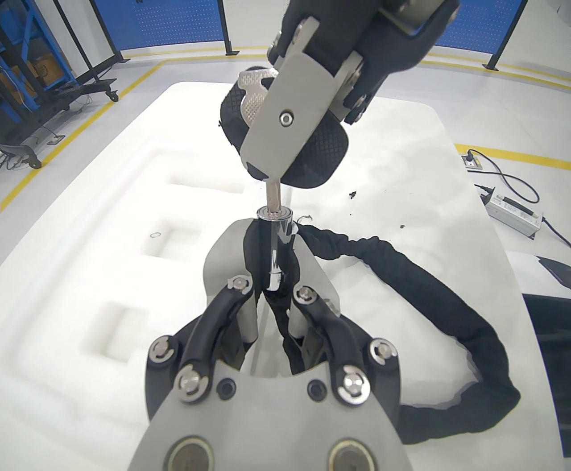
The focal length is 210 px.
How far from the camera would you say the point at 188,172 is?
0.27m

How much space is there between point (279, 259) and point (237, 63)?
2912 millimetres

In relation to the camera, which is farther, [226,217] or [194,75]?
[194,75]

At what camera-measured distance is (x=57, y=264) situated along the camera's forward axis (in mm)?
194

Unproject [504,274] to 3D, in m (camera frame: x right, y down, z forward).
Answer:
(0.259, 0.040, 0.221)

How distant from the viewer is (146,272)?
18.9 centimetres

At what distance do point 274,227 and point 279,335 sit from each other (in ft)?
0.39

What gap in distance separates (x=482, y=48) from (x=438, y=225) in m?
3.43

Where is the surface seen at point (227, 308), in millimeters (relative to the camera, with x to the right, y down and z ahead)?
(-18, 27, 83)

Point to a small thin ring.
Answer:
(156, 234)

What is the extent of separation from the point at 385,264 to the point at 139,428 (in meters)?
0.23

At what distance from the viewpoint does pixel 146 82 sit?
83.46 inches

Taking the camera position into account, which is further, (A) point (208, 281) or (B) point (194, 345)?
(A) point (208, 281)

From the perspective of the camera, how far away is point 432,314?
191 mm

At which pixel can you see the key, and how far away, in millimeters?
[272,194], 107 millimeters

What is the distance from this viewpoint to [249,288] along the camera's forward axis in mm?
91

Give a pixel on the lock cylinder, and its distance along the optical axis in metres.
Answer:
(277,241), 0.116 metres

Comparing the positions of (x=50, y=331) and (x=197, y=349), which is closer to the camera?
(x=197, y=349)

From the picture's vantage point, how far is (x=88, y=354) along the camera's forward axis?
0.499 ft

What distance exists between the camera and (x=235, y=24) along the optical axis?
2245mm
